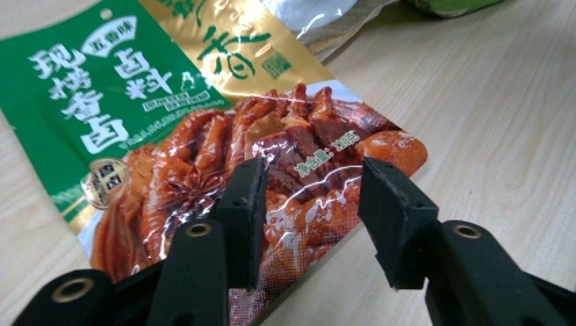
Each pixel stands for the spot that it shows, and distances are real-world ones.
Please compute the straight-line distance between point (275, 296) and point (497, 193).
0.125 meters
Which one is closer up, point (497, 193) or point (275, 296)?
point (275, 296)
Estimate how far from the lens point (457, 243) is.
0.063 meters
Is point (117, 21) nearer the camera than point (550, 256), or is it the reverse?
point (550, 256)
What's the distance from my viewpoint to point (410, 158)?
0.153 meters
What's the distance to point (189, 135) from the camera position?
0.156 meters
